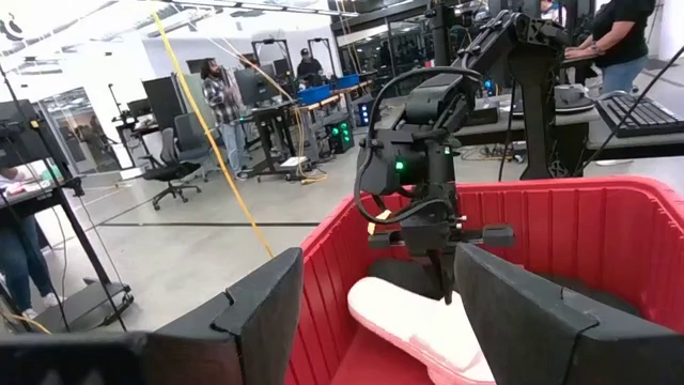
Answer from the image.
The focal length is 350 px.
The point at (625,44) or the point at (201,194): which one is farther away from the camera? The point at (201,194).
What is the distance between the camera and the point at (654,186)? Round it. Roughly 0.4 m.
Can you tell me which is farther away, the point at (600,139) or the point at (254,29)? The point at (254,29).
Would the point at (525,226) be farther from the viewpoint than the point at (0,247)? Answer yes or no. No.
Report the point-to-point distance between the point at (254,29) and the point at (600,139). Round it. Roughly 5.6 m.
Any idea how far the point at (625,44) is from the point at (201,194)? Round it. Roughly 4.8 m.
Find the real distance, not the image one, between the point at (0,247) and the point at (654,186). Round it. Roughly 3.2 m.
